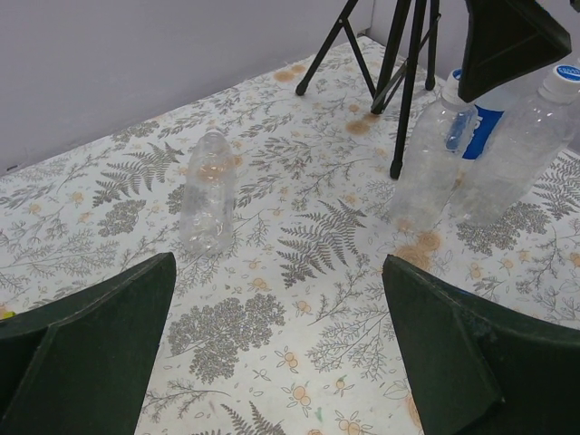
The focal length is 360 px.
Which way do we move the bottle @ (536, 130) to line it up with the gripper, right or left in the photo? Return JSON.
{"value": "left"}
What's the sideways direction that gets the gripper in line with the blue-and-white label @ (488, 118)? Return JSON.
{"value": "right"}
